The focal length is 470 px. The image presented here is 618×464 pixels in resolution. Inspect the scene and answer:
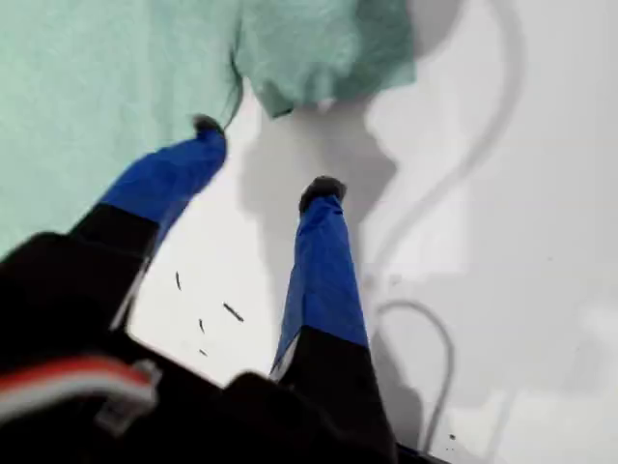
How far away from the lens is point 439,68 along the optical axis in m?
0.213

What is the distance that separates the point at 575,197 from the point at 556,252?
2.8 centimetres

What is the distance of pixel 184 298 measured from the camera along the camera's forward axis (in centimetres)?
34.3

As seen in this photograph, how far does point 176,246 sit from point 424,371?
7.15 inches

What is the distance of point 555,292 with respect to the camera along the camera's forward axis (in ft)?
0.760

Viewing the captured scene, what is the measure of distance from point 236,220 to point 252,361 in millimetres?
106

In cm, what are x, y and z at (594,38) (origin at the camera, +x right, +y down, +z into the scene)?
(11.0, -7.4, 18.2)

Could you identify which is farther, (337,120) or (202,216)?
(202,216)

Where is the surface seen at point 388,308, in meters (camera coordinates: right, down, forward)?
(0.048, 0.044, 0.275)

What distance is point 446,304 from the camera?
10.16 inches

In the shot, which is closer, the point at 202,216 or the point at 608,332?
the point at 608,332

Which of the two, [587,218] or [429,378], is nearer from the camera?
[587,218]

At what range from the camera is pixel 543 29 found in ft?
0.621

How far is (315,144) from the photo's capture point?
0.258 meters

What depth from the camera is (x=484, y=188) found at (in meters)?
0.227

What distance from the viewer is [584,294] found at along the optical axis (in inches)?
8.92

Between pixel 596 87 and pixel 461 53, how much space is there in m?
0.055

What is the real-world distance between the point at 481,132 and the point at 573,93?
0.038 meters

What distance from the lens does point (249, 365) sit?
1.121ft

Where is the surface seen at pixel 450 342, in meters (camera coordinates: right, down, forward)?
(0.081, 0.062, 0.266)

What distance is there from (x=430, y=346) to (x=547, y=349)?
59mm
